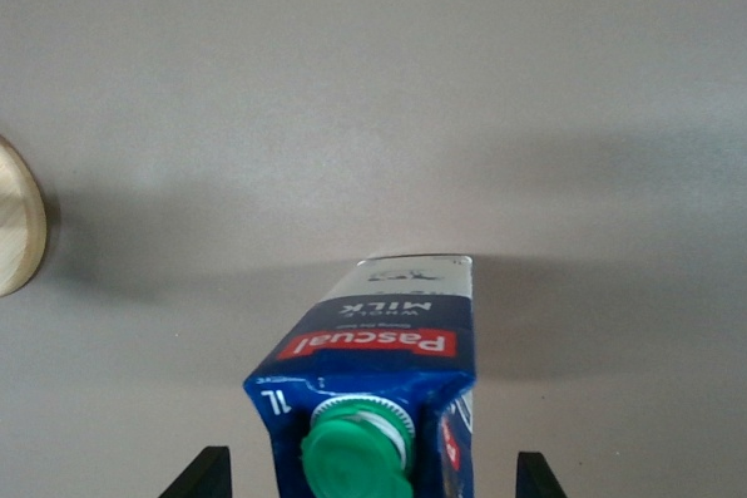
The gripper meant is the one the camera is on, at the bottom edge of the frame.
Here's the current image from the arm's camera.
Q1. teleop check: sideways distance from claw to the wooden coaster at pixel (23, 225)?
A1. 25.3 centimeters left.

Q2. How far forward is the wooden coaster at pixel (23, 225), measured from the fingertips along where the gripper points?
A2. 17.6 centimeters.

